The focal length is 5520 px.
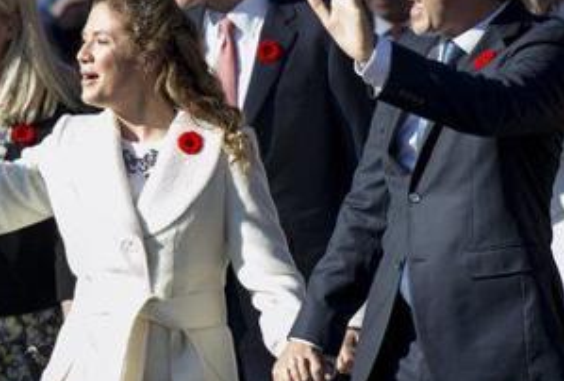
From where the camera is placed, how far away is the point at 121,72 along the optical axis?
1359 cm

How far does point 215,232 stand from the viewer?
13.6m

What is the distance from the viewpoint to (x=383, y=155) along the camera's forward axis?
13190mm

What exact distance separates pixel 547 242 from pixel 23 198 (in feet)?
5.57

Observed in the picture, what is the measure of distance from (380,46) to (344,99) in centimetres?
355

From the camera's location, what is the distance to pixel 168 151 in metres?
13.6

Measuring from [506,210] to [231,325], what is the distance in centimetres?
237

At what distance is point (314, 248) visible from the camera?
15.2m

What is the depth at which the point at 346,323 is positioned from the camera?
13.4m

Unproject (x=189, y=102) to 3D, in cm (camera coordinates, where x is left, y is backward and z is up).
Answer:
(23, -1369, 22)

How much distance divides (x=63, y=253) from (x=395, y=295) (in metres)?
1.82

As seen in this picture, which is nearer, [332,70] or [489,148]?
[489,148]

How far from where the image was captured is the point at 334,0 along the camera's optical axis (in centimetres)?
1197

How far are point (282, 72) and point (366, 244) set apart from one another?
2.08 meters

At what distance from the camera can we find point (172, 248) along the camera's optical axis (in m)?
13.5

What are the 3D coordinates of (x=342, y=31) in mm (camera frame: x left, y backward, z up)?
(-130, -11932, 344)

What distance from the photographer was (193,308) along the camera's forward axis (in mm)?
13513

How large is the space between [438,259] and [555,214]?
5.50 ft

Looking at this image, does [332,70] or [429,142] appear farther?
[332,70]

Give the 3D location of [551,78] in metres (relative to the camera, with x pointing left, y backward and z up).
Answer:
(-0.61, -12.51, 0.25)
